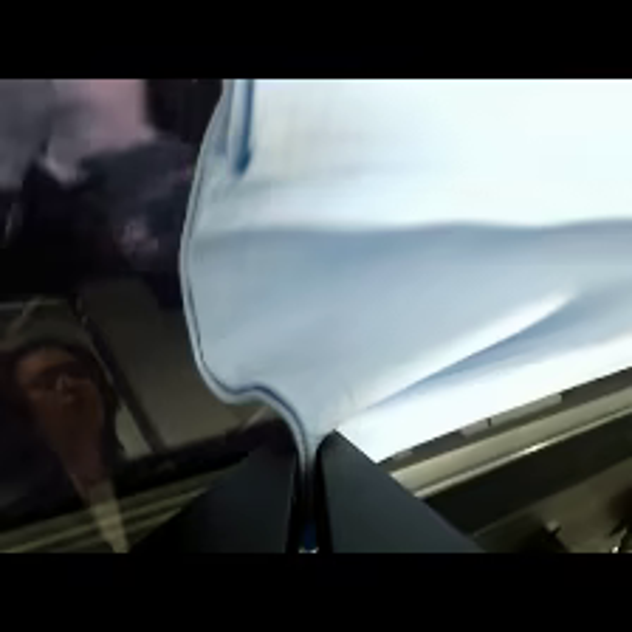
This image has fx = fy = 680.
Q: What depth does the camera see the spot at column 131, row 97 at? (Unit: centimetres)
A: 17.4 cm
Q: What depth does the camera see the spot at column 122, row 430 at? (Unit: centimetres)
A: 25.6 cm
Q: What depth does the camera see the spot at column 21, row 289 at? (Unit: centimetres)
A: 19.2 cm
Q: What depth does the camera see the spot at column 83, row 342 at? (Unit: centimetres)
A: 21.8 cm
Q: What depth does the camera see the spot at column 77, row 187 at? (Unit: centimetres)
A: 18.2 cm
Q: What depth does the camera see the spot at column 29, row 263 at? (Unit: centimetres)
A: 18.9 cm
